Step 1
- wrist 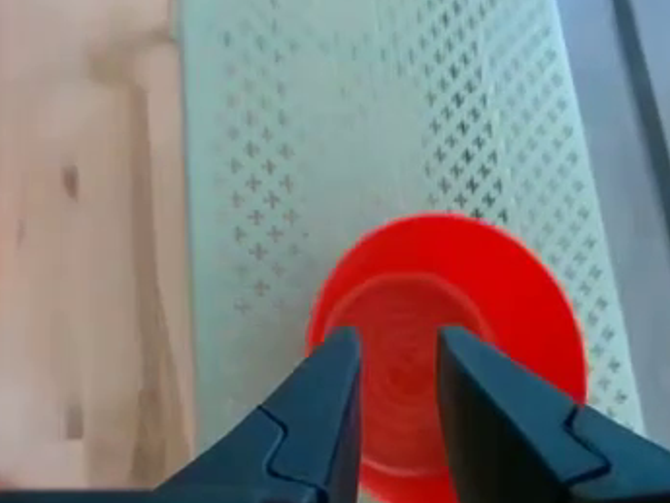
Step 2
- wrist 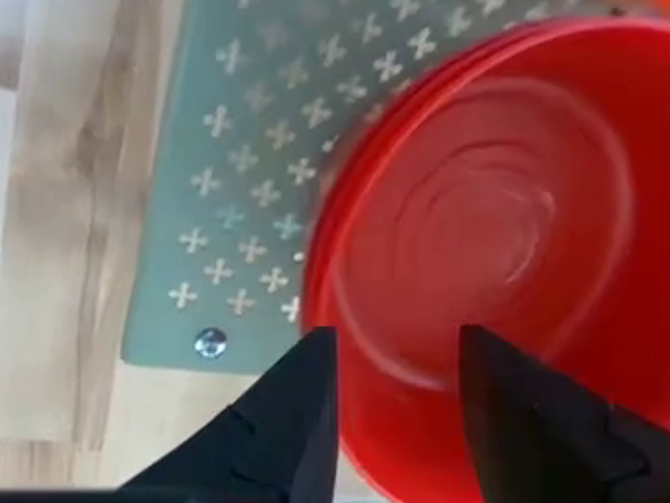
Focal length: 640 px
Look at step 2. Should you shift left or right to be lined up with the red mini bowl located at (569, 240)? right
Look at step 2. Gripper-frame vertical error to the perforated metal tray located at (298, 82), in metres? up by 0.040 m
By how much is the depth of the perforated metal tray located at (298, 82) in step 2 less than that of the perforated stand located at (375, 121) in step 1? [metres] 0.153 m
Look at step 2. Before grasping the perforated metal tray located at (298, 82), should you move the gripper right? no
